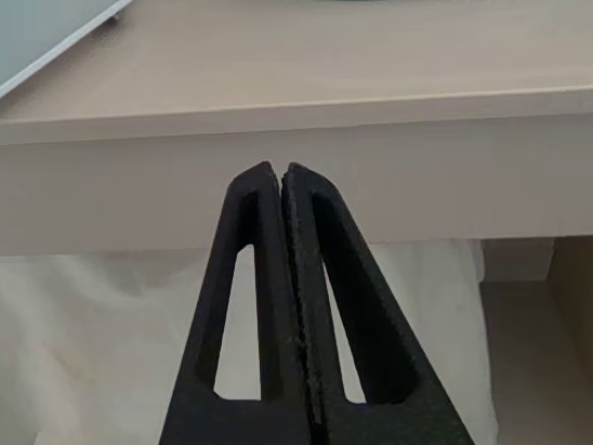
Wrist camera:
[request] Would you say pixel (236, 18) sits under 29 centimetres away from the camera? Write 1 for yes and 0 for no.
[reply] 0
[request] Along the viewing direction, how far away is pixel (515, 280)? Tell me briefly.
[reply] Maybe 91.3 centimetres.
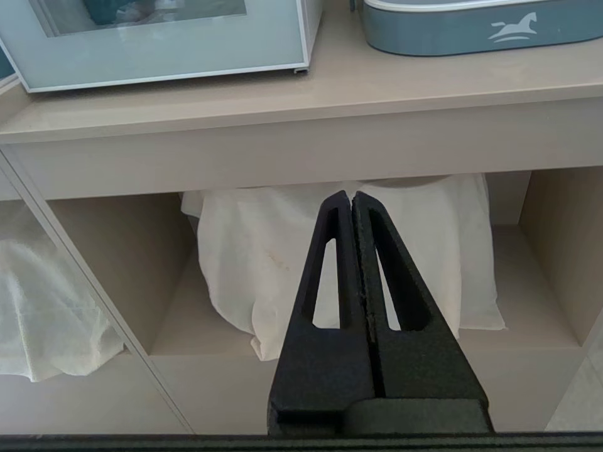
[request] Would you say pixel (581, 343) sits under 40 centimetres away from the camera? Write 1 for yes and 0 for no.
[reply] 0
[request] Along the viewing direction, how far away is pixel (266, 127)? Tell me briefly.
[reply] Maybe 46.0 centimetres.
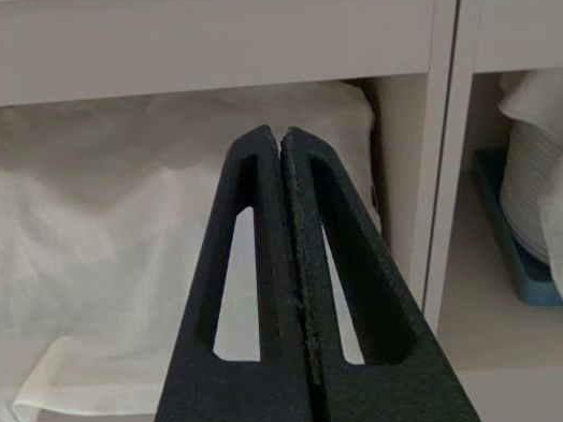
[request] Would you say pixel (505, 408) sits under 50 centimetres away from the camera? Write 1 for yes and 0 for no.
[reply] 0
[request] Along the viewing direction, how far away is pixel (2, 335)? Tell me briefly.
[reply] Maybe 82.1 centimetres.
